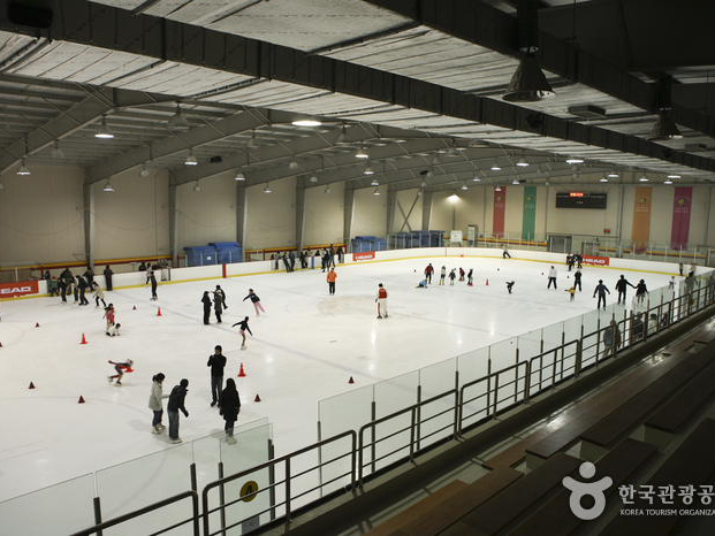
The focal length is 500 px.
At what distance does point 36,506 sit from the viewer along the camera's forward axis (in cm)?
388

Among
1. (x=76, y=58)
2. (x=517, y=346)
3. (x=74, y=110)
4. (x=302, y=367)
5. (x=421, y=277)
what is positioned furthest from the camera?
(x=421, y=277)

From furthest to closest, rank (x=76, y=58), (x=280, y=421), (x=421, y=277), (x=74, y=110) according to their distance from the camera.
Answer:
(x=421, y=277)
(x=74, y=110)
(x=280, y=421)
(x=76, y=58)

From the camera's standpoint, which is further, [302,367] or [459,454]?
[302,367]

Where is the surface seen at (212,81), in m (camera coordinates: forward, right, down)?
(6.84, -1.98, -2.55)

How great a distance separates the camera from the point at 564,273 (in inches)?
1382

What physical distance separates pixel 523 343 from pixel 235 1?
6766 mm

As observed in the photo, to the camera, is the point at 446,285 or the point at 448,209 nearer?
the point at 446,285

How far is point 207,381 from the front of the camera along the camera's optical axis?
1245 cm

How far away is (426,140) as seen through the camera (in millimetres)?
27189

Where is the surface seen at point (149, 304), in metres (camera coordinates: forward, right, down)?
(21.98, -9.14, 1.59)

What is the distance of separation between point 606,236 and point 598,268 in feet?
30.8

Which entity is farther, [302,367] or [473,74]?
[302,367]

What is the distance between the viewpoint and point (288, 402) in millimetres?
11102

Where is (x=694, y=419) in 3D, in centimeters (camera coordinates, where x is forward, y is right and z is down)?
(649, 429, 193)

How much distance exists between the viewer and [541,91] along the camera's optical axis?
550 cm

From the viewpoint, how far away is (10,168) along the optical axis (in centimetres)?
2616

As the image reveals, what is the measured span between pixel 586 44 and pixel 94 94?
47.1ft

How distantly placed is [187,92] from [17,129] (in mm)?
18407

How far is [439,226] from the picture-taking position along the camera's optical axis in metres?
57.0

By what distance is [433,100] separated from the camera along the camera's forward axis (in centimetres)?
972

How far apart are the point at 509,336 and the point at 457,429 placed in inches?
421

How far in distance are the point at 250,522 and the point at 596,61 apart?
25.3 feet
